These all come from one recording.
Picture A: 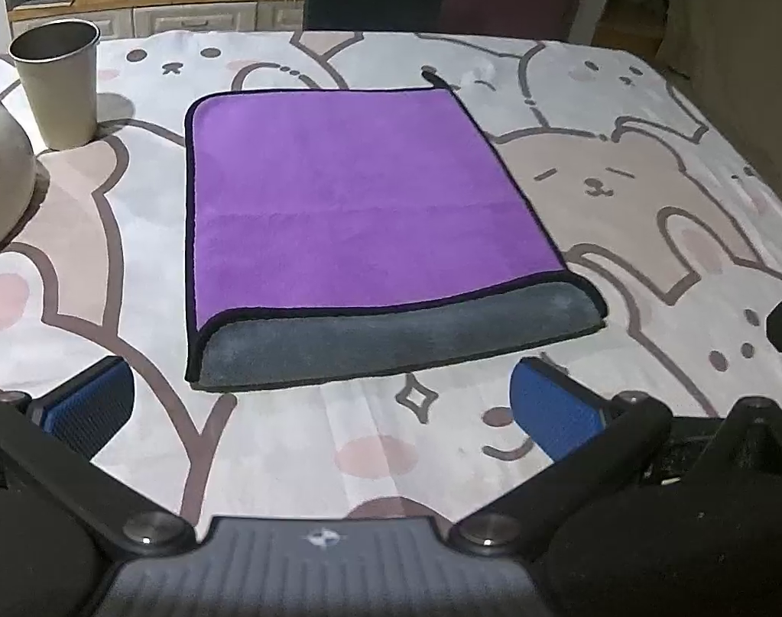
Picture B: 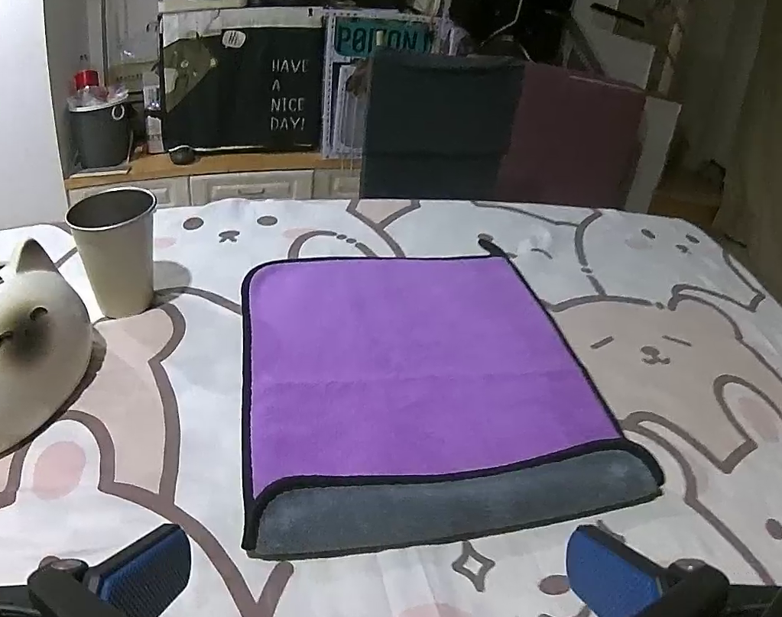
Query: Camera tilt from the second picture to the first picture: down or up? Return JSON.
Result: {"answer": "down"}
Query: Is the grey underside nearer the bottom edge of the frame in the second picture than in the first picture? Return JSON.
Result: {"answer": "yes"}
